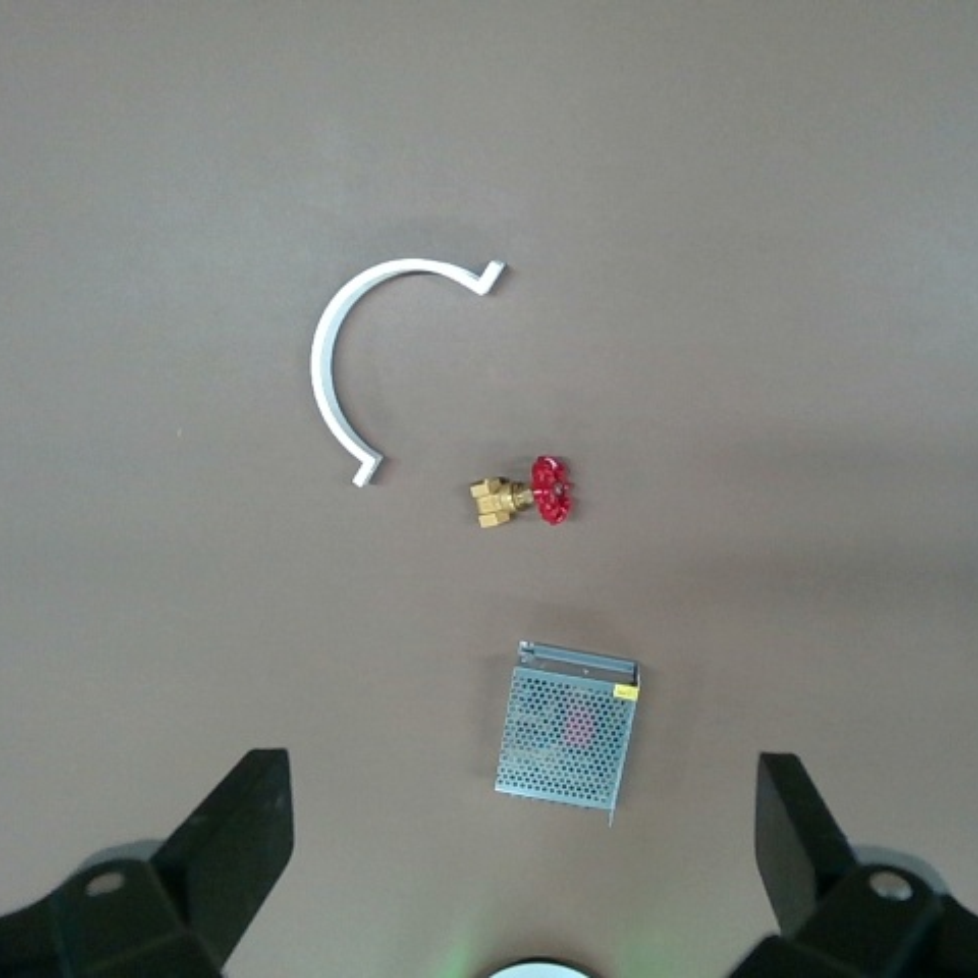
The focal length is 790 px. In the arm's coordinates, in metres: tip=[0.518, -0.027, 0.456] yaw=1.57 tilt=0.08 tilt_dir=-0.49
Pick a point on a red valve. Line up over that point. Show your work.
Red valve: pixel (551, 477)
Where the gripper would land: (580, 485)
Gap right in the picture ≈ -0.020 m
Gap up in the picture ≈ 0.012 m
Picture right, in the arm's axes = (cos(yaw), sin(yaw)) = (cos(1.57), sin(1.57)) = (0.001, 1.000)
Picture up, in the arm's axes = (-sin(yaw), cos(yaw)) = (-1.000, 0.001)
Move = gap right * picture right + gap up * picture up = -0.020 * (0.001, 1.000) + 0.012 * (-1.000, 0.001) = (-0.012, -0.020) m
New position = tip + move = (0.518, -0.027) + (-0.012, -0.020) = (0.506, -0.047) m
Length of the move = sqrt((-0.012)^2 + (-0.020)^2) = 0.023 m
Lined up before moving (within 0.02 m)? 0.023 >= 0.02, so no
